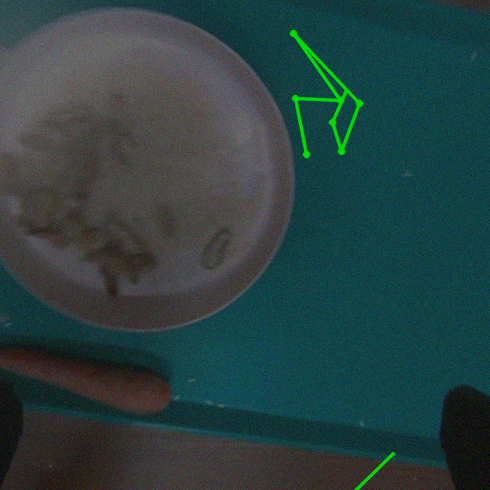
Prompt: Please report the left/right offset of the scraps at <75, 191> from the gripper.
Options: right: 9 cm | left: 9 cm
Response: left: 9 cm

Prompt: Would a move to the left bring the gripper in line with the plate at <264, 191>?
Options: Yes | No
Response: No

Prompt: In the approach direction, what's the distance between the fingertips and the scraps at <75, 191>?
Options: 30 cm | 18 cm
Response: 18 cm

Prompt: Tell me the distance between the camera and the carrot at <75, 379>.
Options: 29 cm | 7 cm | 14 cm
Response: 29 cm

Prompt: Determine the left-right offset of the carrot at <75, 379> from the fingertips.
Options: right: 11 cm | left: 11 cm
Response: left: 11 cm

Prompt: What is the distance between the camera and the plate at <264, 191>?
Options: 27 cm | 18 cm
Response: 27 cm

